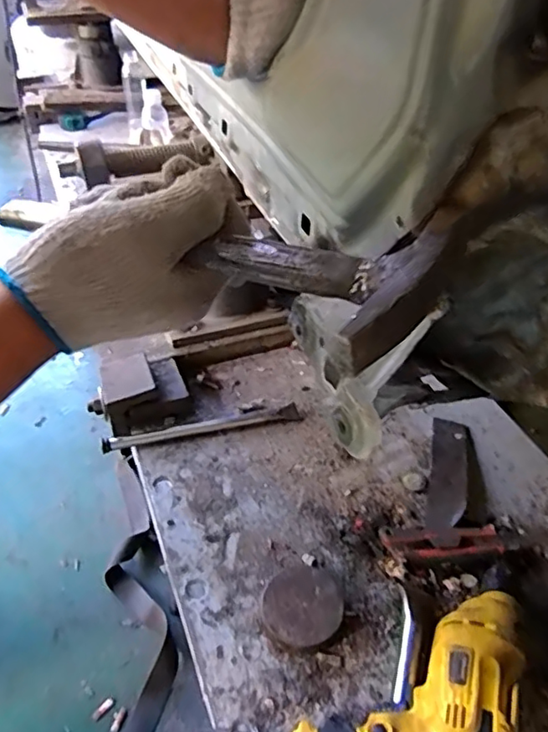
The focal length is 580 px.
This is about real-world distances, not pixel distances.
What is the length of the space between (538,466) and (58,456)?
1080 mm

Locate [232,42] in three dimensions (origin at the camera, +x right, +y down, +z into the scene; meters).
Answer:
(-0.027, -0.206, 0.374)

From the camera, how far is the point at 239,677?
545 mm

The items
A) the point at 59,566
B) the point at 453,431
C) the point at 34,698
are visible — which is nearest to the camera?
the point at 453,431

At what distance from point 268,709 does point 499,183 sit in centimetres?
48.7

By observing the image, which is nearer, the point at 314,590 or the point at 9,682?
the point at 314,590

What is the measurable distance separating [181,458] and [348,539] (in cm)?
23.5

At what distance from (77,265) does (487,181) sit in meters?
0.20

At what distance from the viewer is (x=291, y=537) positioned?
0.66 m

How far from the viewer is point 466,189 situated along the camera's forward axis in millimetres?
262

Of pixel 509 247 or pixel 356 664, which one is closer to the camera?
pixel 509 247

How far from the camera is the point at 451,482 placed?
2.337 ft

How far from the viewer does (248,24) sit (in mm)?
362

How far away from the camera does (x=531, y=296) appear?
0.31 meters

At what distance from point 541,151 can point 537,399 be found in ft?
0.46

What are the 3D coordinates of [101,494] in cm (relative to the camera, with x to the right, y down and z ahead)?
(-39.3, 29.4, 131.2)

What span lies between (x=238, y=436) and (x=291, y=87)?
1.594ft

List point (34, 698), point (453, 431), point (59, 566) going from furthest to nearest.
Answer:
1. point (59, 566)
2. point (34, 698)
3. point (453, 431)

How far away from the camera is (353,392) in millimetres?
279

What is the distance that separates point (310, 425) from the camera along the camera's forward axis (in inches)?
30.56

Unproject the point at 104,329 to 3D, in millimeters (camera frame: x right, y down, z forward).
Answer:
(-90, -19, 309)

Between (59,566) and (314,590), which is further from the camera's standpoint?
(59,566)

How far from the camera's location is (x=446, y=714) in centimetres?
45.7
